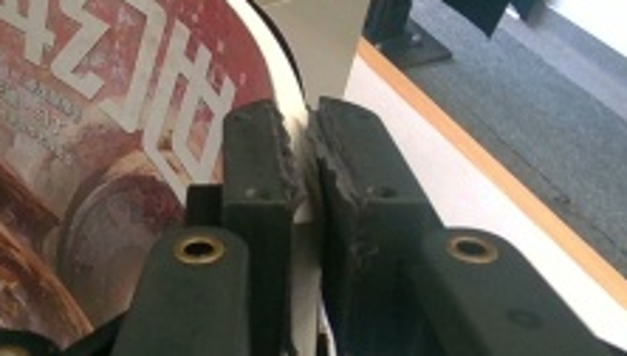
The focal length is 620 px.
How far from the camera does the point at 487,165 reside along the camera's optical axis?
0.532 m

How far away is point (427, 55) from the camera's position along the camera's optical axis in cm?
178.7

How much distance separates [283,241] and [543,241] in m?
0.440

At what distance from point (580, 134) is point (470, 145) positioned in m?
1.274

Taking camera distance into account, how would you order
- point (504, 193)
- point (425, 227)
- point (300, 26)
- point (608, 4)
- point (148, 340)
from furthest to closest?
1. point (608, 4)
2. point (504, 193)
3. point (300, 26)
4. point (425, 227)
5. point (148, 340)

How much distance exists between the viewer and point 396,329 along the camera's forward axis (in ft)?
0.268

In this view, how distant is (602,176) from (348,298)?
1.656 metres

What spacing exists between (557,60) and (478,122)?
1.541ft

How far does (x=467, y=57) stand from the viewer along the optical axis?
184.8 centimetres

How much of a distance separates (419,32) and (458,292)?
1880 millimetres

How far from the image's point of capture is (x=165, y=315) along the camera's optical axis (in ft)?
0.199

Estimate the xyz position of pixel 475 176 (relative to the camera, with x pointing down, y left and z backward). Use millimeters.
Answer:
(-3, -130, -520)

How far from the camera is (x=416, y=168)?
20.18 inches

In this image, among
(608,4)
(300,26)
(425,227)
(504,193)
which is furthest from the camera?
(608,4)

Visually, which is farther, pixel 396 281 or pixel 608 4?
pixel 608 4

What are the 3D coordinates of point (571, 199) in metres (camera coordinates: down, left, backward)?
(0.044, -0.593, -1.512)

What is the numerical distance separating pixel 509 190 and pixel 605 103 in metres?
1.471

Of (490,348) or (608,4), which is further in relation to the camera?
(608,4)

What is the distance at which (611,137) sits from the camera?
1.705 metres

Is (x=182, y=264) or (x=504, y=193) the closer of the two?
(x=182, y=264)

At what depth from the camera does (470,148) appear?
0.543 meters

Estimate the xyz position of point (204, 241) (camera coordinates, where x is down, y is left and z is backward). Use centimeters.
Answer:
(0.7, 1.3, -7.2)

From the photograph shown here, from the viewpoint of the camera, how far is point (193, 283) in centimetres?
6.5
